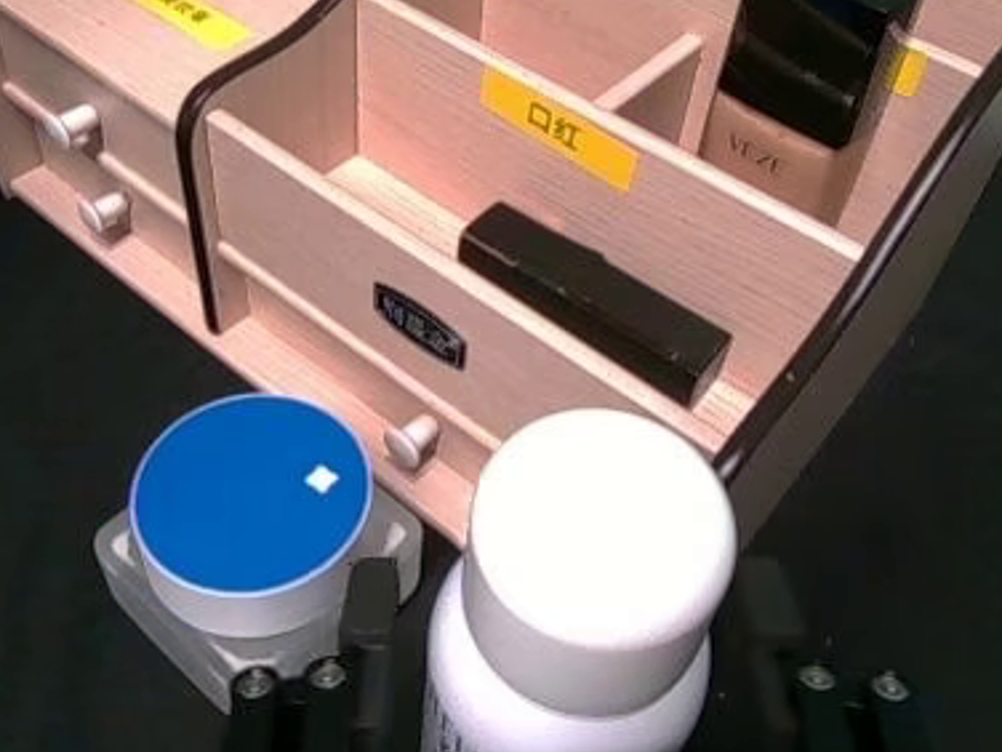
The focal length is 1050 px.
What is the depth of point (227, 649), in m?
0.230
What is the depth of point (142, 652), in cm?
26.2
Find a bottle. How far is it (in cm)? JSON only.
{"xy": [827, 12], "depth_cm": 24.5}
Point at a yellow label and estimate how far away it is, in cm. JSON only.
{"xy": [555, 126], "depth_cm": 27.5}
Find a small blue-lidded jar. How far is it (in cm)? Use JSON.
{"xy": [251, 492], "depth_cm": 23.7}
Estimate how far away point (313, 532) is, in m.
0.230
